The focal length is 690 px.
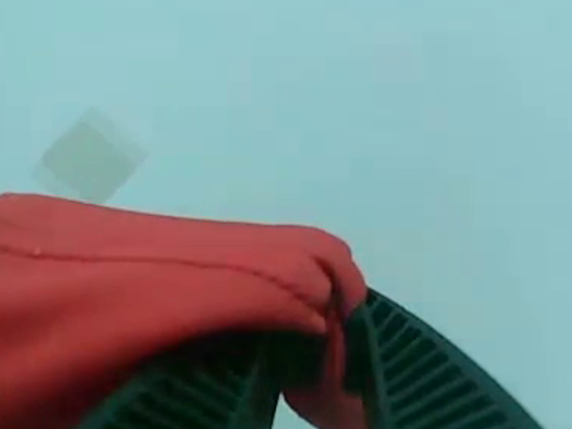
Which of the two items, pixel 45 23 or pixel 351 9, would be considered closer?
pixel 351 9

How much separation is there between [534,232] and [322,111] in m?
0.121

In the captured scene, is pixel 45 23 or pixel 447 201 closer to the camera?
pixel 447 201

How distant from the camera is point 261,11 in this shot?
0.365m

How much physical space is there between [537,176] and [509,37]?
7.0 centimetres

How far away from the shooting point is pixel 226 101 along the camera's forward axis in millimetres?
371

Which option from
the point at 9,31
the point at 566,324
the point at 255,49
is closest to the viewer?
the point at 566,324

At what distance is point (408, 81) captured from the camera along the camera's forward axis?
33.8 cm

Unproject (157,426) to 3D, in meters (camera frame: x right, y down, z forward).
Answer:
(-0.016, 0.026, 0.091)

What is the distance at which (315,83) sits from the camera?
35.4 centimetres

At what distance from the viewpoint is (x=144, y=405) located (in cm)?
9.4

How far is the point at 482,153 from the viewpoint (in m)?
0.327

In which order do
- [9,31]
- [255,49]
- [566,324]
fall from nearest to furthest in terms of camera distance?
[566,324]
[255,49]
[9,31]

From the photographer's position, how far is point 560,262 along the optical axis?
1.039 feet

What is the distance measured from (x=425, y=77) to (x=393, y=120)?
0.088 feet

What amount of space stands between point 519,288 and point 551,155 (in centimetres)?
6.5

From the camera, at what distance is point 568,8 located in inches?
12.43

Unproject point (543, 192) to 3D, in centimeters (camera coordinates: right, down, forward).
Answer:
(12.2, -1.0, 31.8)

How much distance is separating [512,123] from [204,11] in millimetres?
176

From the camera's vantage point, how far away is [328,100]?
0.351m

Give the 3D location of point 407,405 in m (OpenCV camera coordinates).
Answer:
(0.017, 0.026, 0.097)

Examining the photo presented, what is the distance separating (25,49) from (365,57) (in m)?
0.209

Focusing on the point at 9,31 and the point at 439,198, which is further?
the point at 9,31
